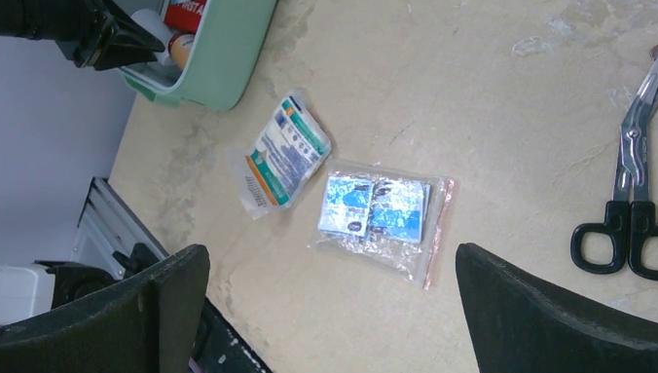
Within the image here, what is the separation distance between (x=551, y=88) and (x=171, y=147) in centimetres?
47.9

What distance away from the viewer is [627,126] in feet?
0.879

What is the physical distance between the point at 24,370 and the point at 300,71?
423 millimetres

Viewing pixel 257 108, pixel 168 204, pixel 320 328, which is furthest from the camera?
pixel 168 204

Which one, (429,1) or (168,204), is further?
(168,204)

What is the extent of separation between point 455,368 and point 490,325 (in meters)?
0.232

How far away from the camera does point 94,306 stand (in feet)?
0.291

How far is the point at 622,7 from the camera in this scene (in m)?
0.280

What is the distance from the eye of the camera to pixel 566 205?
0.285 metres

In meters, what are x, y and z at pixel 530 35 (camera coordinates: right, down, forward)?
(0.150, -0.111, 0.314)

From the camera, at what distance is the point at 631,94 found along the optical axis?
0.887 feet

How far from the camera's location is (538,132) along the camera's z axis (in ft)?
0.991

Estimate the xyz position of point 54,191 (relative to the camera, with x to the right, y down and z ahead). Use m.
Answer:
(-0.447, 0.008, 0.689)

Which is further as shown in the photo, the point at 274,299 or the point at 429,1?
the point at 274,299

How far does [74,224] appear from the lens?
73.6 centimetres

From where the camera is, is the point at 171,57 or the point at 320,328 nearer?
the point at 320,328

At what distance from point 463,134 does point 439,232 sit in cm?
8.0

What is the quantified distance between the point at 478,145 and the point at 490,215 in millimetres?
55

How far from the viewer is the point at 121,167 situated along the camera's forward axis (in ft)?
2.240

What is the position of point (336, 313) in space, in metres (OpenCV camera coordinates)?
(0.007, 0.119, 0.391)

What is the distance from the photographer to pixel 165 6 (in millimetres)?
625

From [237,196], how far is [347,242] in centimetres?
17.5

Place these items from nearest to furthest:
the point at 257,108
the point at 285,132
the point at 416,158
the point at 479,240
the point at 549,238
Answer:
1. the point at 549,238
2. the point at 479,240
3. the point at 416,158
4. the point at 285,132
5. the point at 257,108
